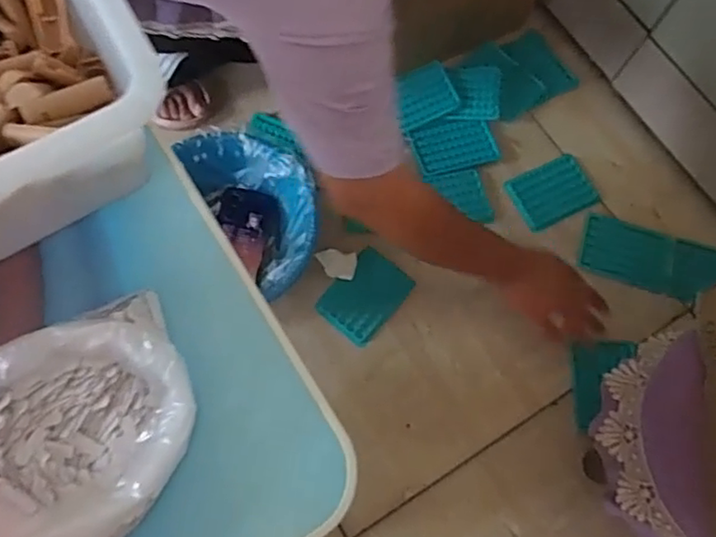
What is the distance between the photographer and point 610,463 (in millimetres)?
743

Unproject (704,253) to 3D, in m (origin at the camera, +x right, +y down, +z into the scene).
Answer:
(0.496, -0.021, 0.941)

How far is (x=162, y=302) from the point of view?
0.393m

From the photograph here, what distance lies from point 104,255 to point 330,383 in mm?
543

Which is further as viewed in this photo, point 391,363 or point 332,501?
point 391,363

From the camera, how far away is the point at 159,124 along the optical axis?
0.969 m

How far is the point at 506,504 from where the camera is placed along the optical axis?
855 mm

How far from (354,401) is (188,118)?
0.502 metres

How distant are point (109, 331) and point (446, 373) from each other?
615mm

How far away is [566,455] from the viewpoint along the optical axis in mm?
877

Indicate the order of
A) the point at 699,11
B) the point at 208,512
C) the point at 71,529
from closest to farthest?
the point at 71,529
the point at 208,512
the point at 699,11

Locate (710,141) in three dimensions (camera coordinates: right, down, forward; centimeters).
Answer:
(50.6, -18.3, 94.3)

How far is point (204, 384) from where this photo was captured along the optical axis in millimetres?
384

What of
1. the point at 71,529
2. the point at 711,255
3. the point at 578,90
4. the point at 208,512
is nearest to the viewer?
the point at 71,529

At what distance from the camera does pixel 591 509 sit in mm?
854

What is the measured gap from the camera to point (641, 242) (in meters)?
0.977

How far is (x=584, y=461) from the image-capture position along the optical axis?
872 millimetres

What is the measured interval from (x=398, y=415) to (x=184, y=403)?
559 millimetres

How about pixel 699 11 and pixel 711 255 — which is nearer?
pixel 699 11

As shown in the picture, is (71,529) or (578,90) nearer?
(71,529)

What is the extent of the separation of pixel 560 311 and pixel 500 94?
0.381m

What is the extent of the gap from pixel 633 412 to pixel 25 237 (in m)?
0.628

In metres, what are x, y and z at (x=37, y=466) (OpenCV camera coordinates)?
(-0.180, 0.111, 0.349)
